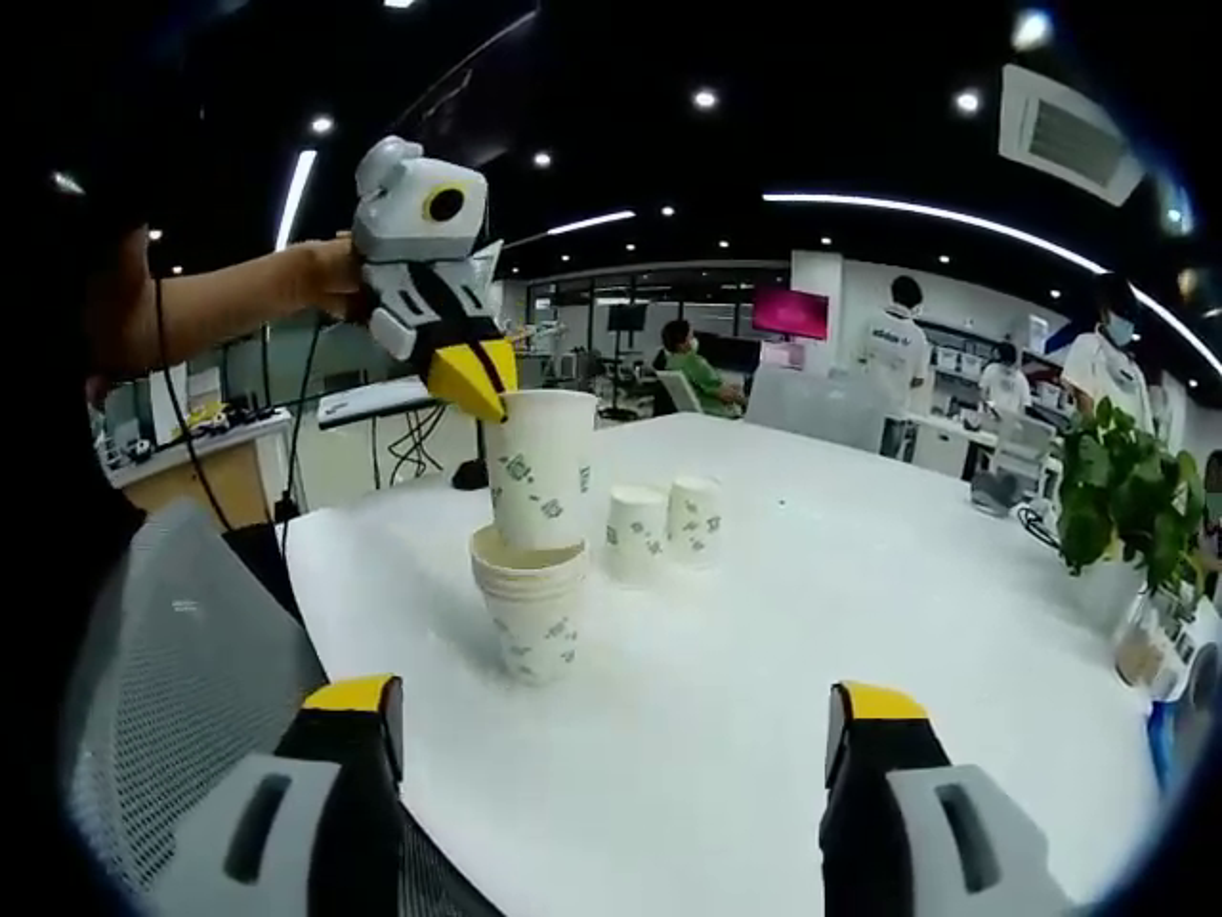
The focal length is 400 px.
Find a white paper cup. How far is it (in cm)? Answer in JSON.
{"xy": [694, 514], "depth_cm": 40.1}
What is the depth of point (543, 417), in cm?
19.8
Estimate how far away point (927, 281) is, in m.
3.240
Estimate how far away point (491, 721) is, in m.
0.223
